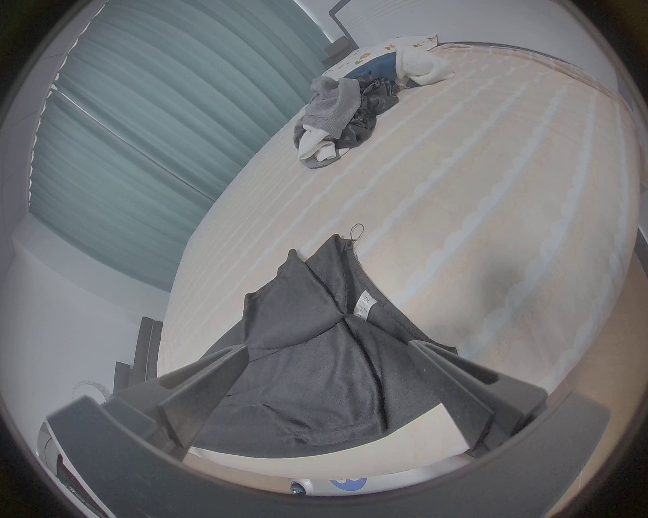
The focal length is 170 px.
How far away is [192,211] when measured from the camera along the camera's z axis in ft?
4.596

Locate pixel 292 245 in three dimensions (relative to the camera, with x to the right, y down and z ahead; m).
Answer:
(-0.053, -0.024, 0.301)

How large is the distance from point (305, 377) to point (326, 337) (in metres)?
0.053

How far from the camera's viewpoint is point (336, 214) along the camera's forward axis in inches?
10.56

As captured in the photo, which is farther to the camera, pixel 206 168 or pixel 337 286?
pixel 206 168

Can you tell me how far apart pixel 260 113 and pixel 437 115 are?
4.526ft

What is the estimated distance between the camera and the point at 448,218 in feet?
0.524

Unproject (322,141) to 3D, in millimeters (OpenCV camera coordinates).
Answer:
(-2, -247, 324)

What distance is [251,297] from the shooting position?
0.303 metres

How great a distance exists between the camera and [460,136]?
182 millimetres

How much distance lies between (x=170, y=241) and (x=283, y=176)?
1.849 meters

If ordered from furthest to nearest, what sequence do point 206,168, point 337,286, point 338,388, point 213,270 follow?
point 206,168 → point 213,270 → point 337,286 → point 338,388

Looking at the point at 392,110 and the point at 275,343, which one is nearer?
the point at 275,343

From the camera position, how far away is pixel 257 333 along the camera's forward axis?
0.255 metres

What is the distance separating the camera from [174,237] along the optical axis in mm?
1508

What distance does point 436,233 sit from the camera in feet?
0.533

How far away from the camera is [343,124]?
283mm

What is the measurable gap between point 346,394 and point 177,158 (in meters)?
1.802

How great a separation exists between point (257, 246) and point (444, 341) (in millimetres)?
375

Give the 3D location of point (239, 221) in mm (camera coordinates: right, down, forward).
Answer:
(-285, -128, 549)

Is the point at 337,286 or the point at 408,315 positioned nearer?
the point at 408,315

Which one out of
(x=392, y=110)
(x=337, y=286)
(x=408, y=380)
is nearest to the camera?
(x=408, y=380)

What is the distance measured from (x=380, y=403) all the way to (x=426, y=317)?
3.38 inches
